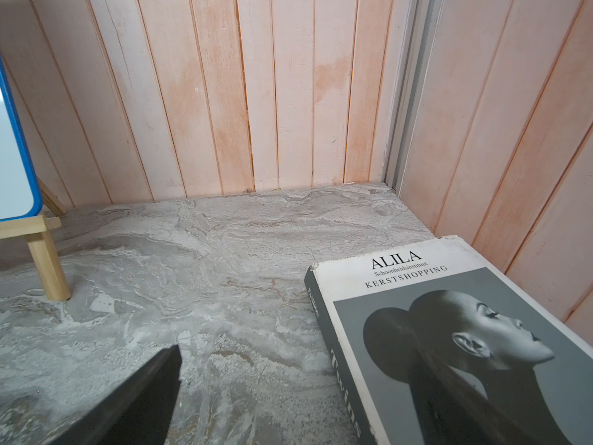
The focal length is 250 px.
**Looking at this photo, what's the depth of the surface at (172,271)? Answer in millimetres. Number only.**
308

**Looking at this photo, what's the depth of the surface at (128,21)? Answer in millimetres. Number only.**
355

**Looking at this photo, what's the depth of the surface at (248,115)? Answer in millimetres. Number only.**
432

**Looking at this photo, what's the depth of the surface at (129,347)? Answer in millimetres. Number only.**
231

